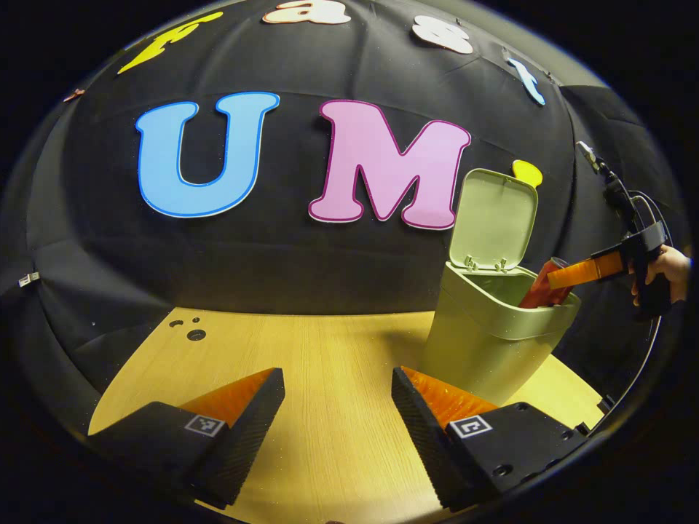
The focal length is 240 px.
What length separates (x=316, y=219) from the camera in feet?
1.532

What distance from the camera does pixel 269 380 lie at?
0.119 meters

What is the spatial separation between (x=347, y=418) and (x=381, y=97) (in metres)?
0.711

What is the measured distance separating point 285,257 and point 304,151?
0.262 metres

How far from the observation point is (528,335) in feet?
0.710

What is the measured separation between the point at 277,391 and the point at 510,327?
25.6 centimetres

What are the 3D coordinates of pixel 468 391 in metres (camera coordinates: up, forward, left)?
(-0.218, 0.268, -0.185)

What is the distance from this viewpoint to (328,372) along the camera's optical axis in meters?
0.435

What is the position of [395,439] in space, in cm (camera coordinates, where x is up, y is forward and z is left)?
(-32.8, 26.9, -8.3)

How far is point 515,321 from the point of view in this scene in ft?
0.701

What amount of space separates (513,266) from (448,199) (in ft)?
0.757

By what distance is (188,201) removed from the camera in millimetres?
367

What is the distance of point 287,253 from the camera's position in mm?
503

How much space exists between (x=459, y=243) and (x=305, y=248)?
0.318 meters

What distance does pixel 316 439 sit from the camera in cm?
26.5

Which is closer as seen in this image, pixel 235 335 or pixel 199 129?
pixel 199 129

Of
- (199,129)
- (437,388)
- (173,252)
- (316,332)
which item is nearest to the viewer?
(437,388)

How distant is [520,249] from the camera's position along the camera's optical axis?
15.34 inches

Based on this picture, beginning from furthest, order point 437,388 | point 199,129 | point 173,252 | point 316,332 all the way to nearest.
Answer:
point 316,332
point 173,252
point 199,129
point 437,388

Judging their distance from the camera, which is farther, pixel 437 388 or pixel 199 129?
pixel 199 129

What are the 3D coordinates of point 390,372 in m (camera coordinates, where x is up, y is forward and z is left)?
(-0.269, 0.444, -0.092)

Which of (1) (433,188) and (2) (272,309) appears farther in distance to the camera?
(2) (272,309)

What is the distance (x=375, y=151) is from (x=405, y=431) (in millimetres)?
595
